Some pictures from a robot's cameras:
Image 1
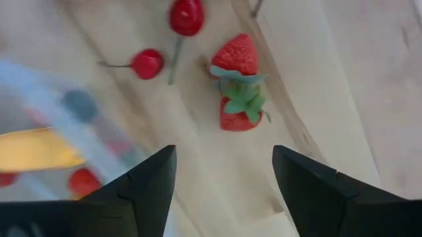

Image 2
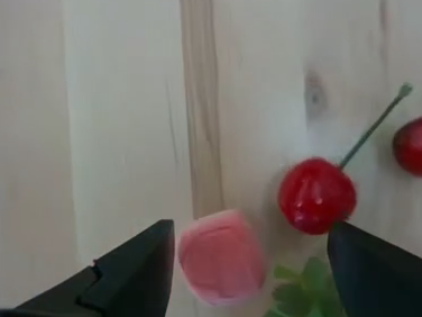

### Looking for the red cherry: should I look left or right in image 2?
right

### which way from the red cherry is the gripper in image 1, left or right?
right

